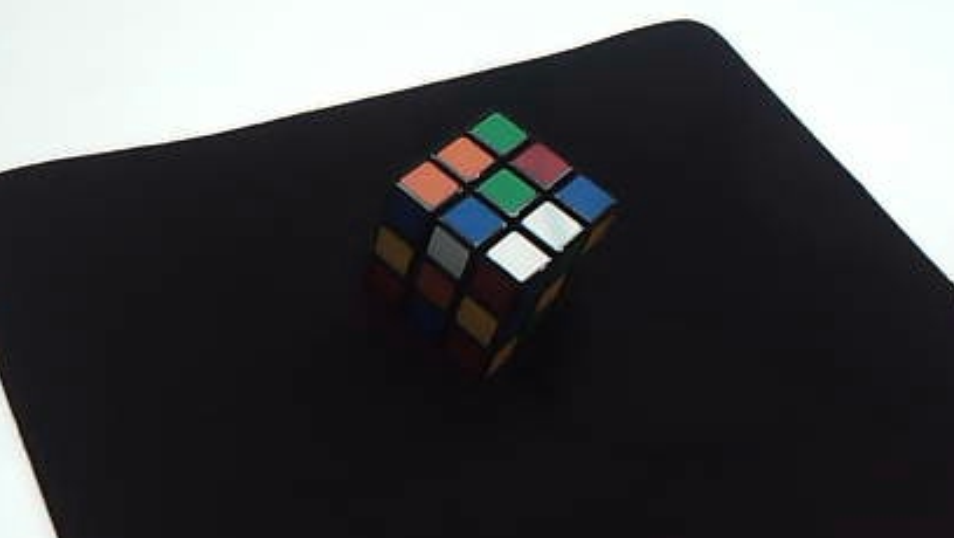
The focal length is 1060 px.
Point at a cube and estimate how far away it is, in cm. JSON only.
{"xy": [487, 221], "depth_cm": 34.2}
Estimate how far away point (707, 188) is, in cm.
45.5
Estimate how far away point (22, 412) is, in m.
0.336
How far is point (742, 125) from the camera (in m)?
0.484
